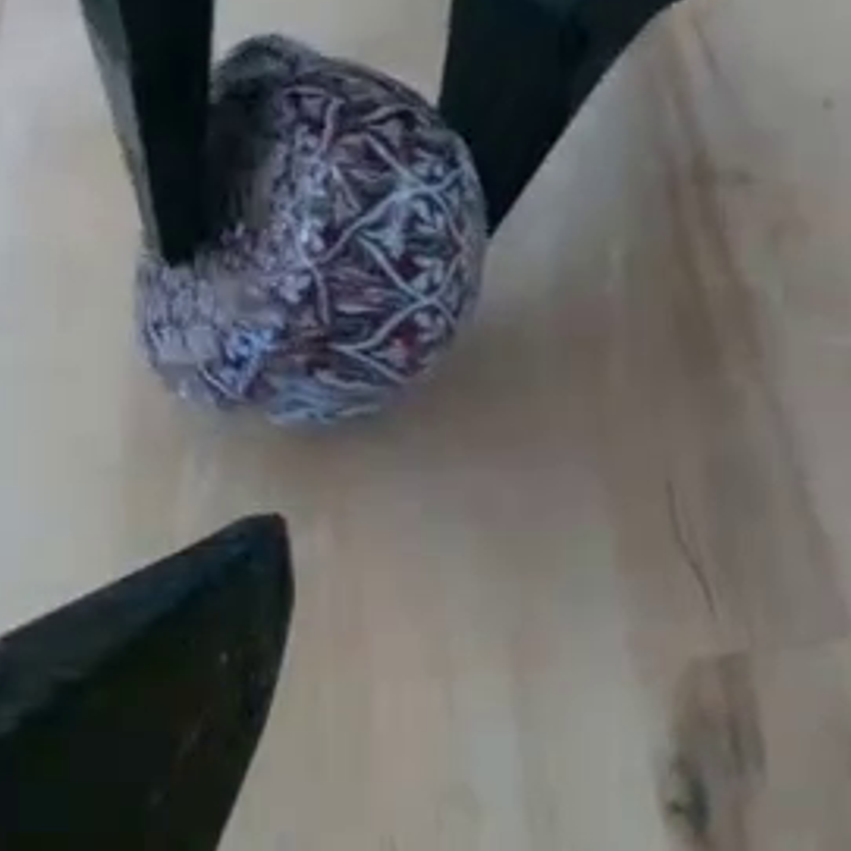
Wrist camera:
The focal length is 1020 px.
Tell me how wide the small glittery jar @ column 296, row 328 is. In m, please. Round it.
roughly 0.04 metres
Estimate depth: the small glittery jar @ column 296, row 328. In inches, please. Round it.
roughly 6 inches
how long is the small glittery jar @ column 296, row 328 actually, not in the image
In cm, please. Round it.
roughly 5 centimetres
